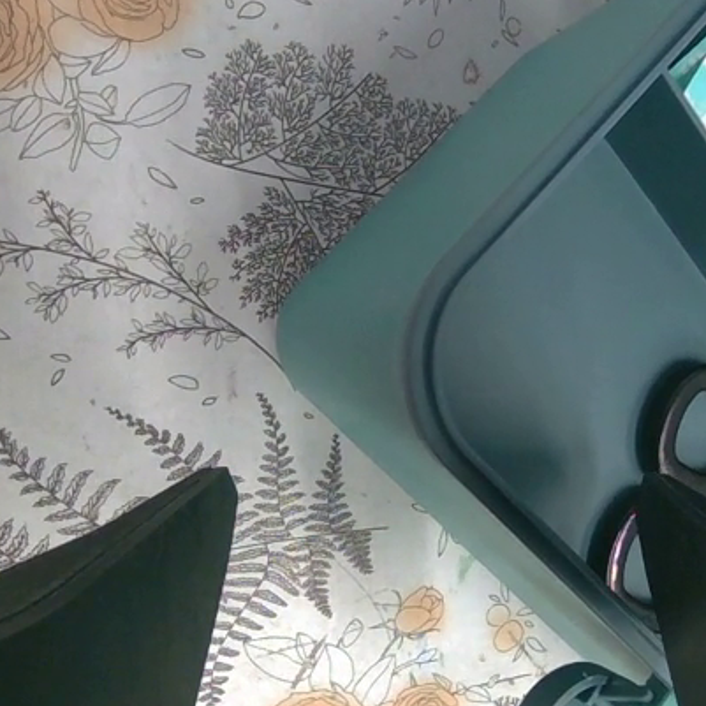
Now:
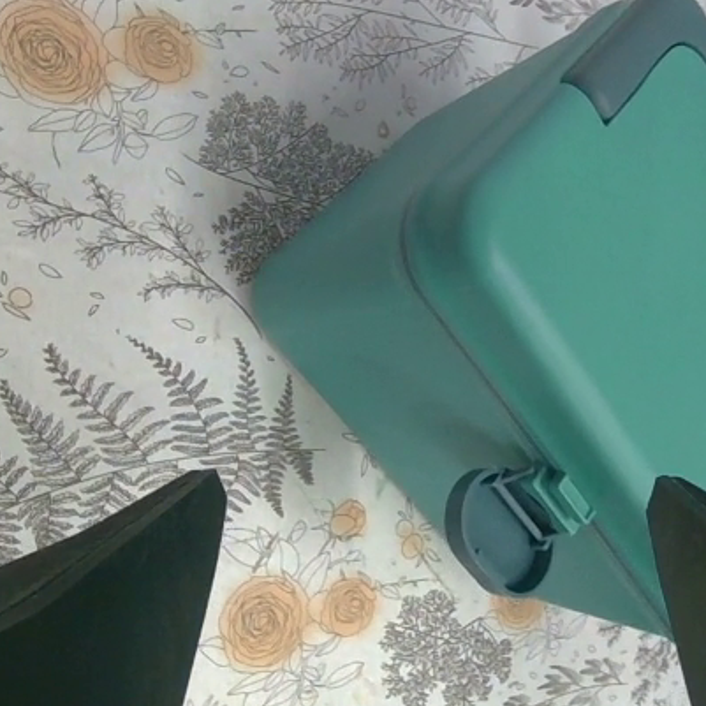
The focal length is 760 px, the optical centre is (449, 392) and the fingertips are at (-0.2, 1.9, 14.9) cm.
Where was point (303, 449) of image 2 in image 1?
[357, 530]
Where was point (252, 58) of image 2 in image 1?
out of view
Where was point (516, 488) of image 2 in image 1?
out of view
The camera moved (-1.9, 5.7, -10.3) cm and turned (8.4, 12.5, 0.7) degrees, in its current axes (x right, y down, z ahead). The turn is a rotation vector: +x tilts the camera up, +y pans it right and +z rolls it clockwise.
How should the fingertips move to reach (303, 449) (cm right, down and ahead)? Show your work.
In image 1: (357, 530)
Lens distortion: small
Corrected for the turn = (357, 530) rotated by (-8.4, -12.5, -0.7) degrees = (176, 663)
Parallax in y = 663 − 449 = 214 px
Pixels from centre = 663 − 392 = 271 px
Depth = (focal length × move down − pixels from centre × move ahead) ÷ parallax = (760 × 5.7 − 271 × (-10.3)) ÷ 214 = (4332 − (-2791.3)) ÷ 214 = 7123.3 ÷ 214 = 33.3 cm
Right of the camera = (x − centre x) × depth ÷ focal length = (303 − 449) × 33.3 ÷ 760 = -6.4 cm
Down from the camera = (y − centre y) × depth ÷ focal length = (449 − 392) × 33.3 ÷ 760 = 2.5 cm
Offset = (right, down, depth) − fingertips = (-6.4, 2.5, 33.3) − (-0.2, 1.9, 14.9) = (-6.2, 0.6, 18.4) cm
Would closing now pinch that exact spot? no
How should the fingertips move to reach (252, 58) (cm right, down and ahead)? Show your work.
In image 1: out of view, so can't triangulate
Depth by eye ≈ 32.5 cm
Right of the camera = (x − centre x) × depth ÷ focal length = (252 − 449) × 32.5 ÷ 760 = -8.4 cm
Down from the camera = (y − centre y) × depth ÷ focal length = (58 − 392) × 32.5 ÷ 760 = -14.3 cm
Offset = (right, down, depth) − fingertips = (-8.4, -14.3, 32.5) − (-0.2, 1.9, 14.9) = (-8.2, -16.2, 17.6) cm
Would closing now pinch that exact spot? no
